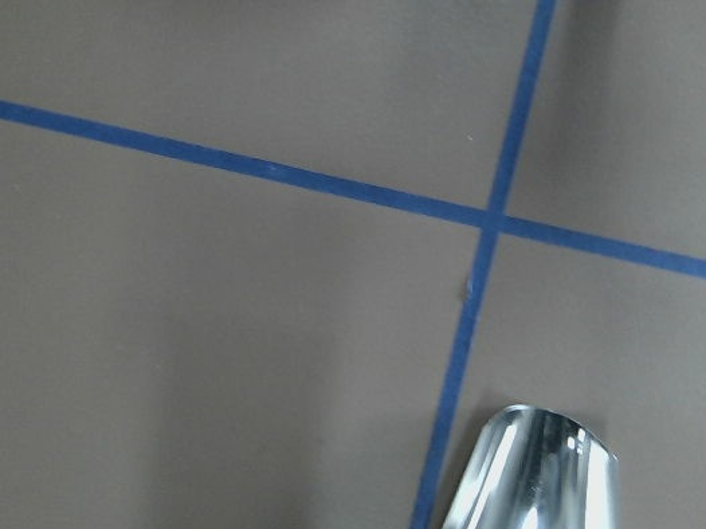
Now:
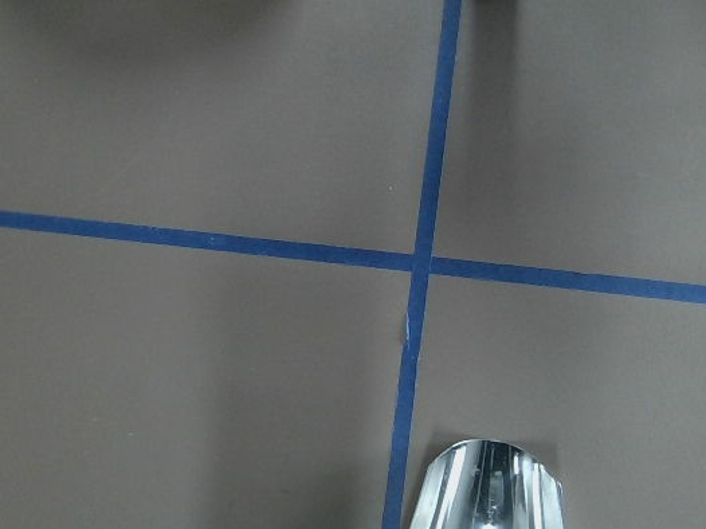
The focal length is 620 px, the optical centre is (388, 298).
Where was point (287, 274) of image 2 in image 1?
[349, 215]
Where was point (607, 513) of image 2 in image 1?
[649, 493]
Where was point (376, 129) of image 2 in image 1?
[460, 72]
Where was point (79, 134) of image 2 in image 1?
[133, 34]
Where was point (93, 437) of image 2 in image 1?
[118, 366]
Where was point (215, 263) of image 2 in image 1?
[271, 194]
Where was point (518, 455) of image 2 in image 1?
[574, 429]
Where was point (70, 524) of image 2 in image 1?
[84, 456]
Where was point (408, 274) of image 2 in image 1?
[477, 230]
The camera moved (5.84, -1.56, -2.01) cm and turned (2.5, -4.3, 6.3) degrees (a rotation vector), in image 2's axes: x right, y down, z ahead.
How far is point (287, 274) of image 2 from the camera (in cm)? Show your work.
In image 1: (349, 215)
Lens distortion: small
Corrected for the turn = (349, 215) rotated by (-2.5, 4.3, -6.3) degrees = (388, 245)
Shift in x = 388 - 287 = 101 px
Pixels from centre = 388 - 388 = 0 px
Depth = (focal length · move right - pixels from centre · move ahead) / shift = (620 · 5.84 - 0 · (-2.01)) / 101 = (3620.8 - 0) / 101 = 3620.8 / 101 = 35.8 cm
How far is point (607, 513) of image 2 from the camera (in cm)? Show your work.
In image 1: (649, 493)
Lens distortion: small
Corrected for the turn = (649, 493) rotated by (-2.5, 4.3, -6.3) degrees = (733, 497)
Shift in x = 733 - 607 = 126 px
Pixels from centre = 733 - 388 = 345 px
Depth = (focal length · move right - pixels from centre · move ahead) / shift = (620 · 5.84 - 345 · (-2.01)) / 126 = (3620.8 - (-693.45)) / 126 = 4314.25 / 126 = 34.2 cm
